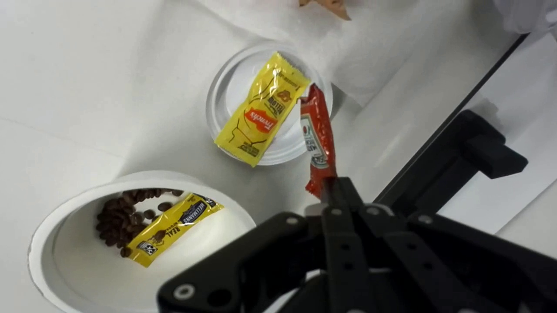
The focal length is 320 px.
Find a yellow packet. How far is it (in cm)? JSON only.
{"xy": [172, 230], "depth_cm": 26.0}
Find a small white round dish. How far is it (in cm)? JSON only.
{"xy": [222, 87], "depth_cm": 21.8}
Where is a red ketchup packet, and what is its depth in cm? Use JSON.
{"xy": [317, 134], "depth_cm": 17.1}
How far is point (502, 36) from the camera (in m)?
0.261
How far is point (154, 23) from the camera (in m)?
0.196
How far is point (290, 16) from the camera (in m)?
0.207
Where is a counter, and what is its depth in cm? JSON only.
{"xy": [78, 82], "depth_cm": 20.4}
